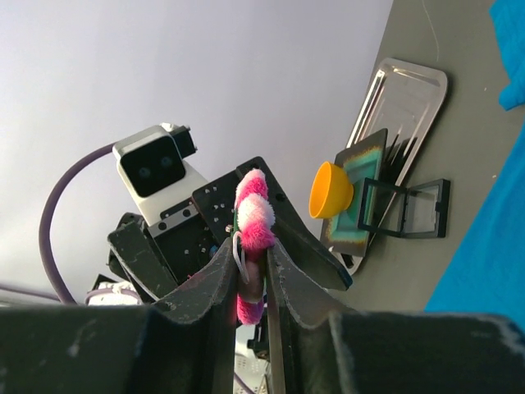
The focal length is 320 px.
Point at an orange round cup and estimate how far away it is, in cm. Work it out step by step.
Pixel: (332, 189)
Edge pixels: (323, 218), (340, 167)
Apparent size = sqrt((340 - 323)^2 + (218 - 167)^2) = 54 px
Real size: about 9.9 cm
Distance from the camera = focal length * real size / apparent size = 320 * 9.9 / 54 = 58.7 cm
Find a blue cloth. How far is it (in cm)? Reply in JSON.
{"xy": [484, 278], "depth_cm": 29.4}
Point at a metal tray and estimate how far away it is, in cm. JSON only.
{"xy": [405, 96], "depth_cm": 51.3}
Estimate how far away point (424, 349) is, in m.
0.032
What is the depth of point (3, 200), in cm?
75.2
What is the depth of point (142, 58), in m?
0.696
